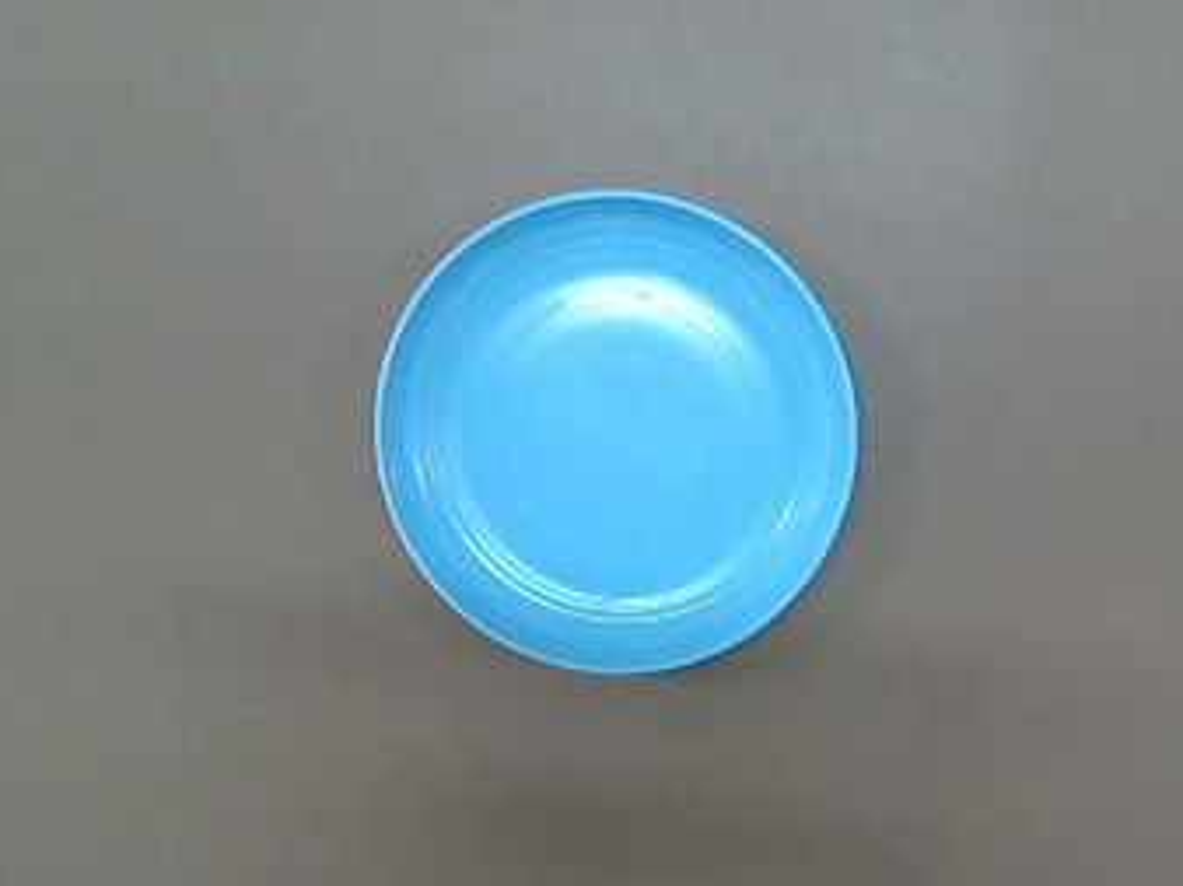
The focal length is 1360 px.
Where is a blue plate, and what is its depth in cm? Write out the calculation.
Position in the image: (617, 390)
Endpoints: (616, 190), (616, 670)
Size in the image = 670 − 190 = 480 px
Physical size ≈ 19.7 cm
Distance = focal length × physical size ÷ size in the image = 1360 × 19.7 ÷ 480 = 55.8 cm
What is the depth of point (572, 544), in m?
0.581
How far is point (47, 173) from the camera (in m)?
0.564
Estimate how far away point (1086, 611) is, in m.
0.591
